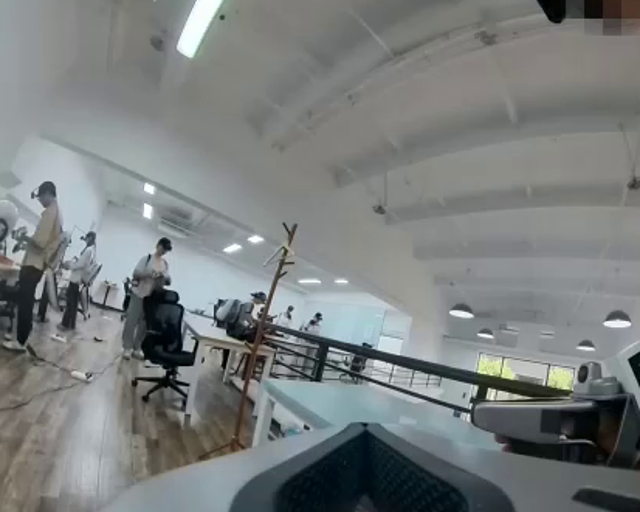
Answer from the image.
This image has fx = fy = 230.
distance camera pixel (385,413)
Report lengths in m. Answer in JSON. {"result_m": 0.898}
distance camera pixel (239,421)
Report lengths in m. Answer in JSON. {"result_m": 1.251}
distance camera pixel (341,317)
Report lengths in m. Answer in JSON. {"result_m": 6.113}
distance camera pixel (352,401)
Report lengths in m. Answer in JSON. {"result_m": 1.019}
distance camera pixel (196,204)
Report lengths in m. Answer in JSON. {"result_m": 3.082}
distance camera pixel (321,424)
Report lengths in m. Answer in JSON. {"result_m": 0.676}
